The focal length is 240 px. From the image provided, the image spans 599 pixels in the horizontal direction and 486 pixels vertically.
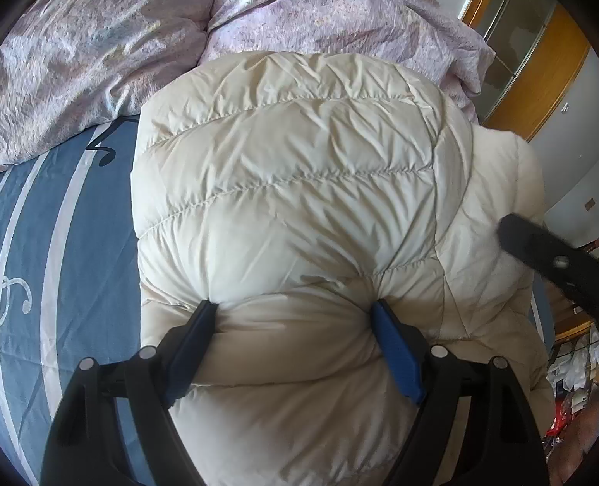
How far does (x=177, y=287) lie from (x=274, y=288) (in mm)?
47

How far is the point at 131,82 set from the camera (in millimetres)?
195

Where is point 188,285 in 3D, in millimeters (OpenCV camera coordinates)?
(-49, 19, 97)

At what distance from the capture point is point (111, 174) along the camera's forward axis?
200 mm

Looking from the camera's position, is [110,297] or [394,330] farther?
[110,297]

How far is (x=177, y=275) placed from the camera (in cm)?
9.7

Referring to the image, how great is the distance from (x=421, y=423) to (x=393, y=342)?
1.66 inches

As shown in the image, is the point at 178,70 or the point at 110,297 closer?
the point at 110,297

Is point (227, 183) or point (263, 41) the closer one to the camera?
point (227, 183)

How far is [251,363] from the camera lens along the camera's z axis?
0.277ft

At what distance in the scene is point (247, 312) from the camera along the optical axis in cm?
9.3

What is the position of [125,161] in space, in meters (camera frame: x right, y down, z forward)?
(-0.202, -0.096, 0.212)

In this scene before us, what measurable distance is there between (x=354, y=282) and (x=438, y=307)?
0.050m

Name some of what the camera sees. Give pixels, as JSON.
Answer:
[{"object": "lilac duvet", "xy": [103, 62]}, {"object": "blue striped bedspread", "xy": [45, 232]}]

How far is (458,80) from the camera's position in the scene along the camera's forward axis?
11.13 inches

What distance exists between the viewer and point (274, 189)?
9.0 cm

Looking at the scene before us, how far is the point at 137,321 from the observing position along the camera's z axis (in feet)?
0.481

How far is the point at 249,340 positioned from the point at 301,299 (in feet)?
0.089
